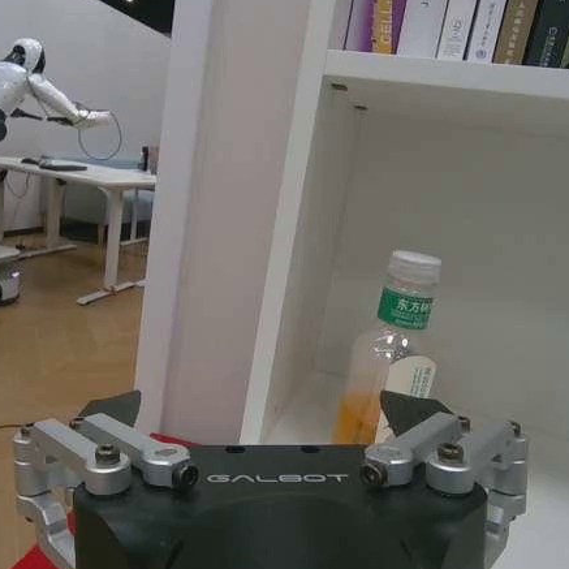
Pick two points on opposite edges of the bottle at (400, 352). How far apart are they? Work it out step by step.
Actual size ≈ 6.1 cm
Edges: (355, 342), (431, 359)
Size in the image = √((431 − 355)² + (359 − 342)²) = 78 px
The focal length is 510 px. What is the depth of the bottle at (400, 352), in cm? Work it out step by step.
Depth = focal length × actual size / size in the image = 510 × 6.1 / 78 = 39.9 cm
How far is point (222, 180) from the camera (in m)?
0.69
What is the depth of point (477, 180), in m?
0.57
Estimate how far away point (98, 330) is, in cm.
267.0
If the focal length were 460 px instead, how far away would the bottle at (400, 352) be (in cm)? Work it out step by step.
Depth = focal length × actual size / size in the image = 460 × 6.1 / 78 = 36.0 cm
